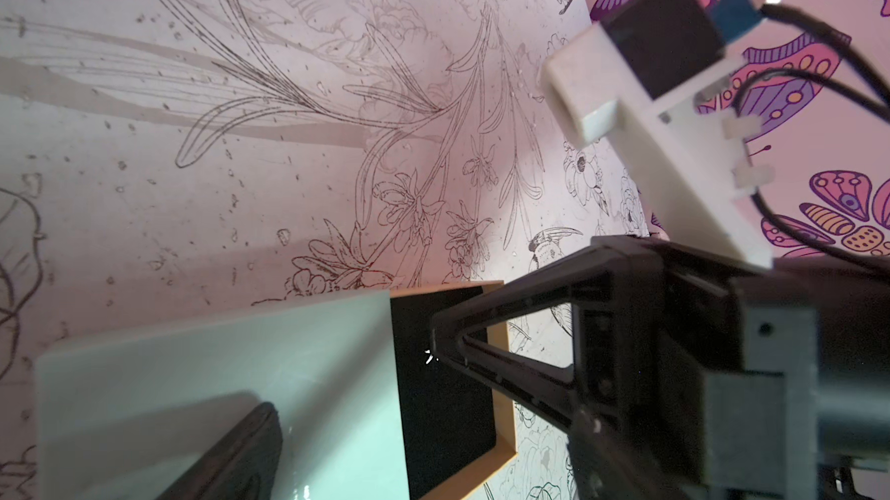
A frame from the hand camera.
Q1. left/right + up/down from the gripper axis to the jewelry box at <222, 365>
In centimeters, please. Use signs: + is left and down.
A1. [5.5, -1.8]

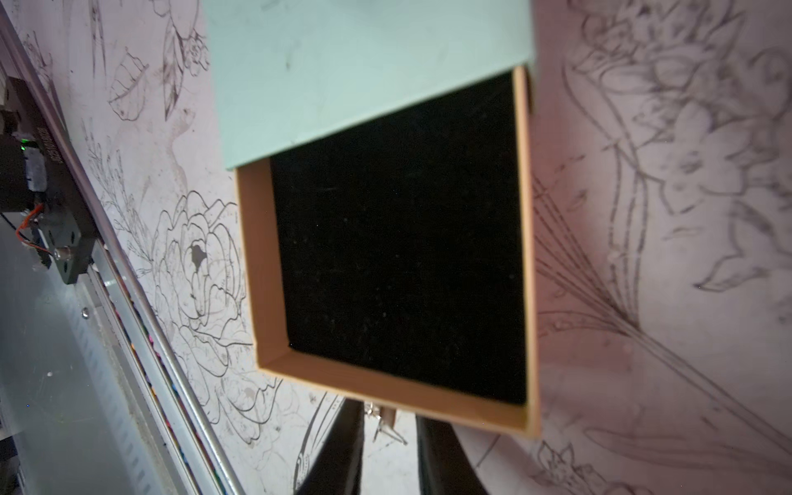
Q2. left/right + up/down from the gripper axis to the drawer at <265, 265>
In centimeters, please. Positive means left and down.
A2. [4.5, -3.7]

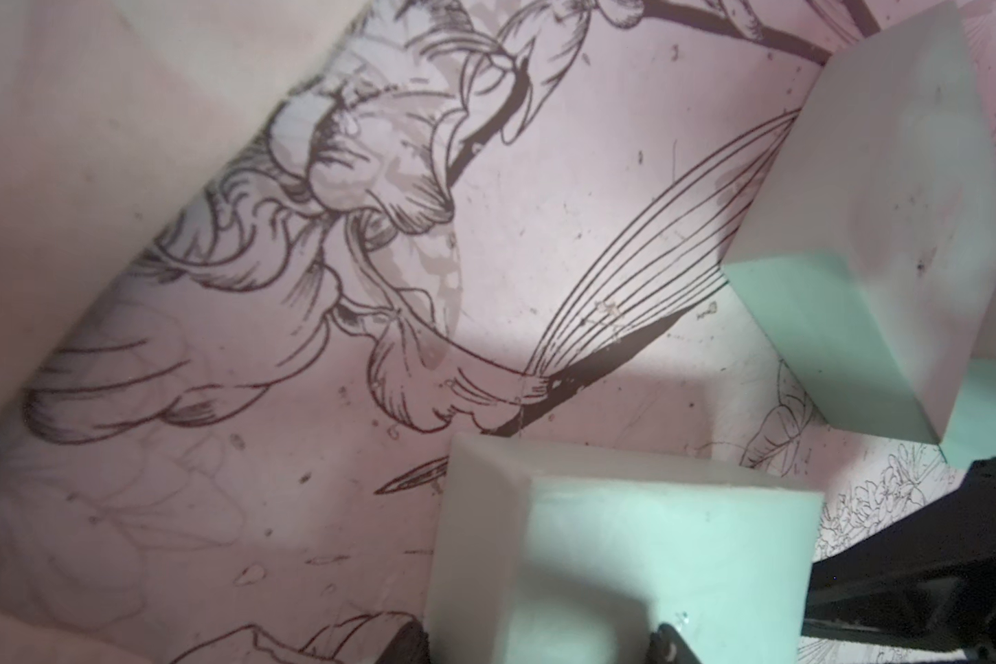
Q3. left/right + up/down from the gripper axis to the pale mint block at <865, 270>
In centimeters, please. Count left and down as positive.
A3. [-8.6, -5.9]

